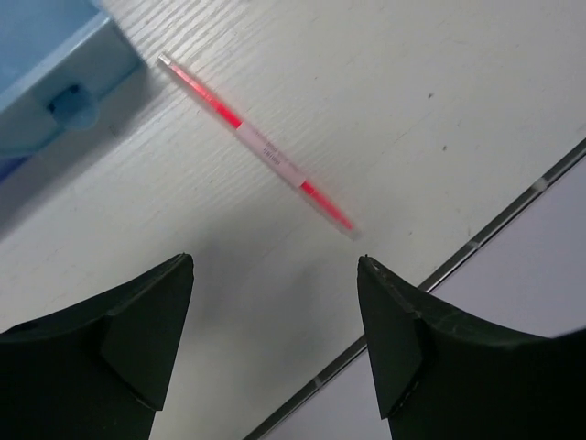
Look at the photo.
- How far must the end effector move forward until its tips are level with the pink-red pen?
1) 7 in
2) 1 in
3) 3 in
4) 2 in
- 3)
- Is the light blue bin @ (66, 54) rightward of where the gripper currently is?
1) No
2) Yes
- 1)
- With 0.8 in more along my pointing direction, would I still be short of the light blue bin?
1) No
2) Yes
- 2)
